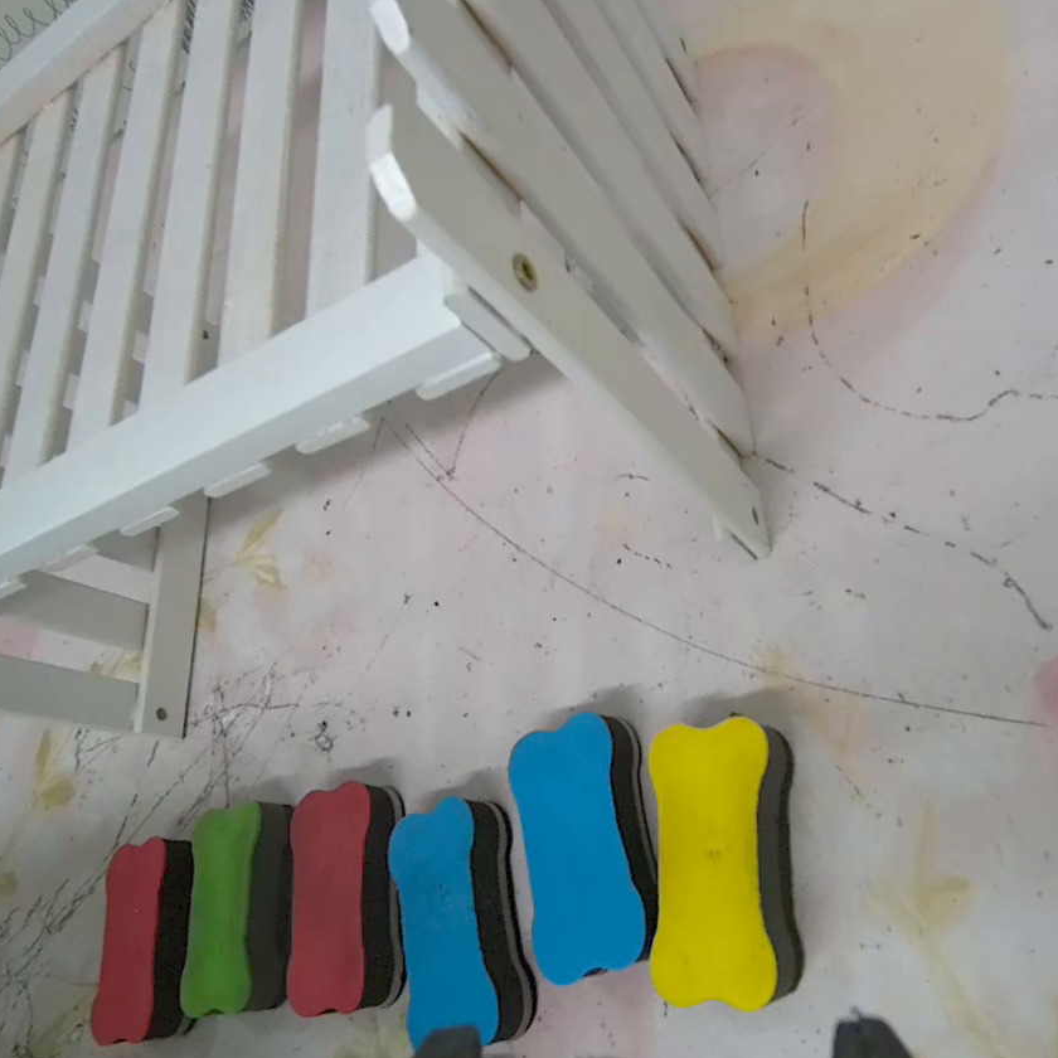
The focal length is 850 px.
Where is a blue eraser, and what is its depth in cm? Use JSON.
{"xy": [569, 767], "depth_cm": 26.4}
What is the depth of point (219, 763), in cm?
37.2
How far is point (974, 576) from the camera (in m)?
0.24
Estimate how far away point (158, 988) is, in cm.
32.8
